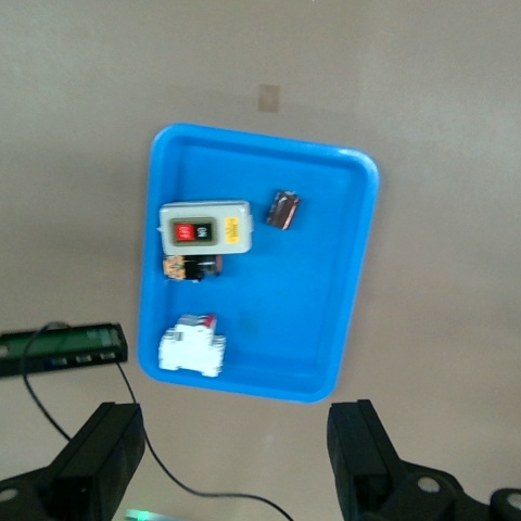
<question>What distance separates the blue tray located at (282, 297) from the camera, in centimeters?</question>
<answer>55.2 centimeters.</answer>
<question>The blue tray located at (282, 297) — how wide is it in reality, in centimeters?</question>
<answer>26.3 centimeters.</answer>
